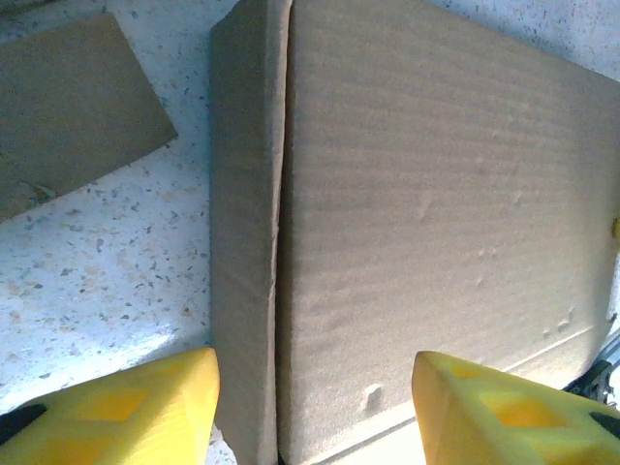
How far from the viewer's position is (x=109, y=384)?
0.071 metres

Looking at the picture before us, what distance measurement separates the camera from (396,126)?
13.5 centimetres

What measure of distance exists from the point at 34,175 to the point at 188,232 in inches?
2.09

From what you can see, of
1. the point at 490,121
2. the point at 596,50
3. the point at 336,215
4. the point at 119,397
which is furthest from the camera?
the point at 596,50

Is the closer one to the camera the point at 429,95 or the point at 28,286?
the point at 28,286

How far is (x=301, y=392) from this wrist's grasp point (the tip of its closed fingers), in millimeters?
36

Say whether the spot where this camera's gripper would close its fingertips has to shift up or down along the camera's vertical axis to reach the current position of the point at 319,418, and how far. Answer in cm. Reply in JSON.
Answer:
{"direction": "down", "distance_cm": 3.0}

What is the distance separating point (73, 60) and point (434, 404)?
0.459 feet

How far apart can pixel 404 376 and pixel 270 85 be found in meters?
0.122

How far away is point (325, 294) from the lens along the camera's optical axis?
12.6cm

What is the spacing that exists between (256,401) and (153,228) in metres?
0.073

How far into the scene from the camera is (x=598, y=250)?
0.269m

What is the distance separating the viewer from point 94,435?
0.058 meters

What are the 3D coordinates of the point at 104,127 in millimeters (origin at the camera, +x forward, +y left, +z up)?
(125, 69, 35)

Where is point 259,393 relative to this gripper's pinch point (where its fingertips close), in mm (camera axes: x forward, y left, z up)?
(34, 18, -21)

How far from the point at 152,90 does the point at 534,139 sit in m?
0.181

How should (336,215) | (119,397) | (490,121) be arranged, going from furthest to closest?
(490,121)
(336,215)
(119,397)

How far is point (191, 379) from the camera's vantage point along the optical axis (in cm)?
7.6

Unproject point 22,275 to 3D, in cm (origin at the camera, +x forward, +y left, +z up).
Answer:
(12.1, 9.3, -1.4)

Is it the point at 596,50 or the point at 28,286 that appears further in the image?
the point at 596,50

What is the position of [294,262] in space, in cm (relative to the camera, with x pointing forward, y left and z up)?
(11.7, 0.5, -0.9)

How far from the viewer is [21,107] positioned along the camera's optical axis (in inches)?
4.39

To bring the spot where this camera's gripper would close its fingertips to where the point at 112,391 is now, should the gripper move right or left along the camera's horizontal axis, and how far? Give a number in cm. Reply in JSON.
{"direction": "left", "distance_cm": 3.9}

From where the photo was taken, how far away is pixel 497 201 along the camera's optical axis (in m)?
0.177

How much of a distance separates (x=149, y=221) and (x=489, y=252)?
5.90 inches

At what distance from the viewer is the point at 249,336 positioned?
0.426 feet
